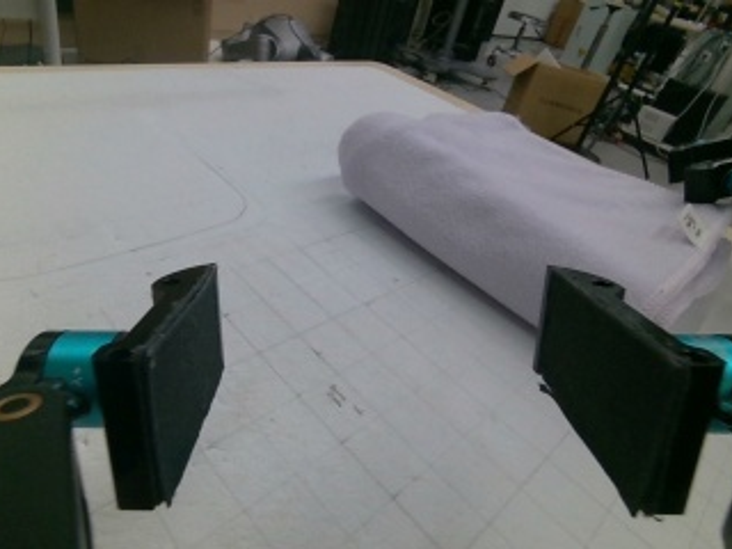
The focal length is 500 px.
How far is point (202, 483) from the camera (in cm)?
14.5
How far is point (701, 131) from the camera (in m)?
2.938
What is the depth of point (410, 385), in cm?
19.5
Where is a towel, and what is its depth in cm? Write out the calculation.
Location: (511, 209)
Endpoints: (342, 144), (698, 294)
Apparent size = √((698 - 342)² + (294 - 144)²) = 386 px
True size ≈ 19.2 cm
Depth = focal length × true size / apparent size = 500 × 19.2 / 386 = 24.9 cm
